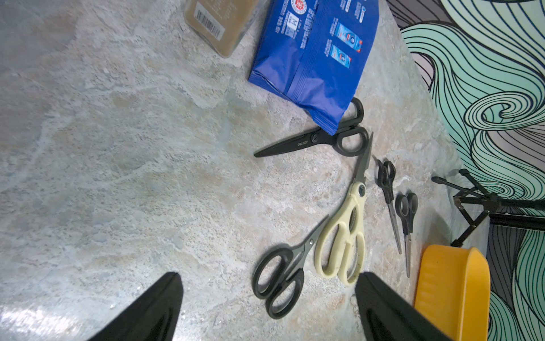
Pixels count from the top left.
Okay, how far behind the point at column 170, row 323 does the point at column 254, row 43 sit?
9.8 centimetres.

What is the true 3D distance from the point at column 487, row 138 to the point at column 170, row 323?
72.6 centimetres.

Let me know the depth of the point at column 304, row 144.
20.8 centimetres.

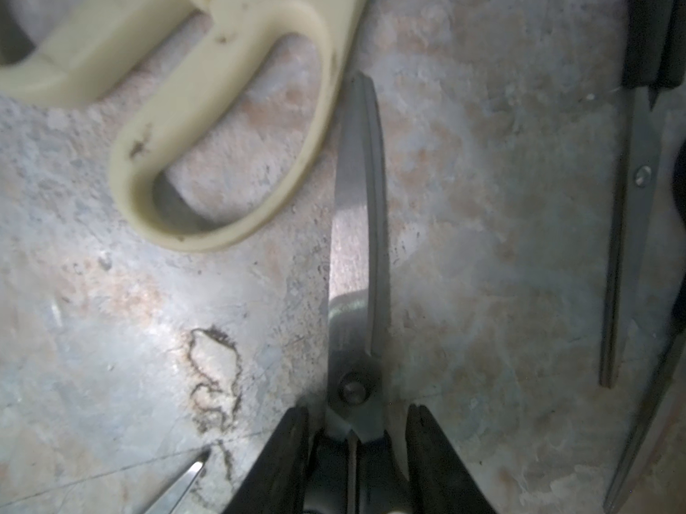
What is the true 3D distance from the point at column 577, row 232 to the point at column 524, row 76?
4.8 centimetres.

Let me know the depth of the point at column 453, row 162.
8.7 centimetres.

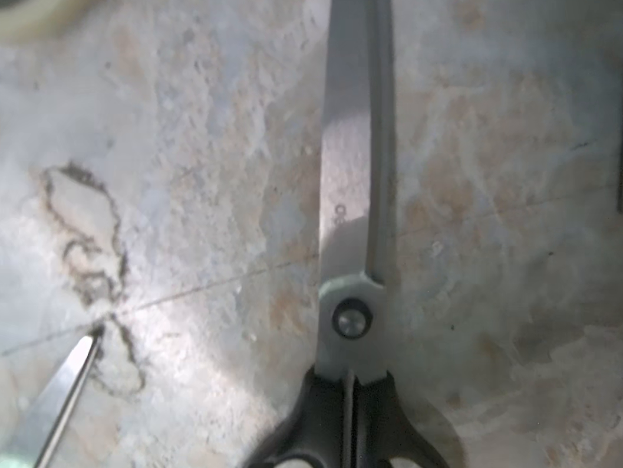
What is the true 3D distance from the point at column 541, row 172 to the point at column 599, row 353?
5.7 centimetres.

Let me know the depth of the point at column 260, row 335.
10.3 centimetres.

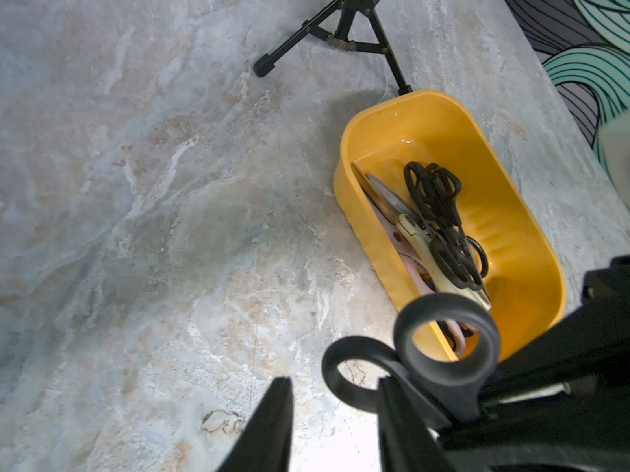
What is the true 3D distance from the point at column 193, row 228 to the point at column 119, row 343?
9.6 centimetres.

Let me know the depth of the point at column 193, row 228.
24.1 centimetres.

